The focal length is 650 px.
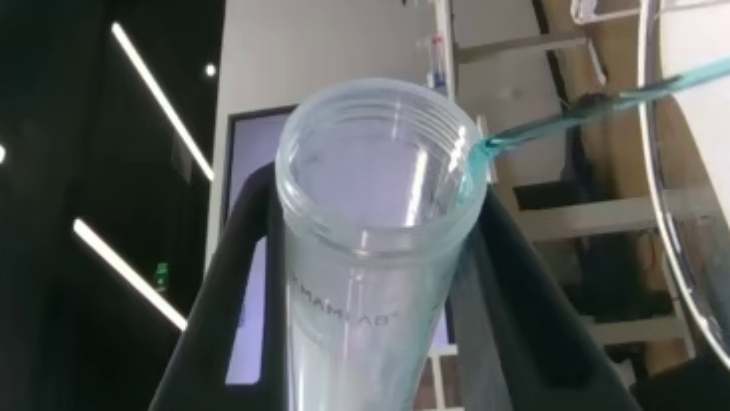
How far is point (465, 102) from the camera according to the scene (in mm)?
3948

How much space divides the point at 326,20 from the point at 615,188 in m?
2.04

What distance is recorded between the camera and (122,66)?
4608 mm

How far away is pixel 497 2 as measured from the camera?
14.190 ft

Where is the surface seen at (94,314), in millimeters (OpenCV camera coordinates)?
(-1809, 727, 4150)

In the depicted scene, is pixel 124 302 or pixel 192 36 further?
pixel 192 36

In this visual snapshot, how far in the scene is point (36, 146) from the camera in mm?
3992

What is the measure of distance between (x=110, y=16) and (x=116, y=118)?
77.8 cm

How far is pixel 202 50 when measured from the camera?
505.6cm

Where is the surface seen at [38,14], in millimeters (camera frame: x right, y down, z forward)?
(-2199, -1286, 4153)

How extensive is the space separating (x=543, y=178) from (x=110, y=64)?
3.09m

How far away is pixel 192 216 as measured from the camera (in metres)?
4.90

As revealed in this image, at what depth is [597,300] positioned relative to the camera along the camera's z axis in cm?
278.7

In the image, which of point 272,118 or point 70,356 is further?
point 70,356

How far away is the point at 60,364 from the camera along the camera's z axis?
391.2 cm

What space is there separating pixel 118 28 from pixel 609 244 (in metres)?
3.66

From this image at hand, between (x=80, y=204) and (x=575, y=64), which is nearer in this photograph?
(x=575, y=64)
